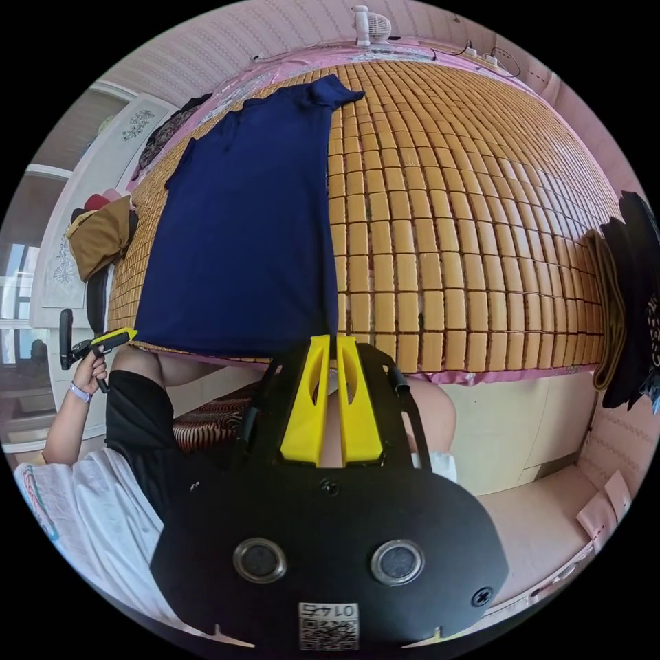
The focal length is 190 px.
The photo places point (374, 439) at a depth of 0.061 m.
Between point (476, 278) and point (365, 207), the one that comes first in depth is point (476, 278).
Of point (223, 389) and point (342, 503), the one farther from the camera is point (223, 389).
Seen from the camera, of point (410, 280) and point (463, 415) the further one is point (463, 415).
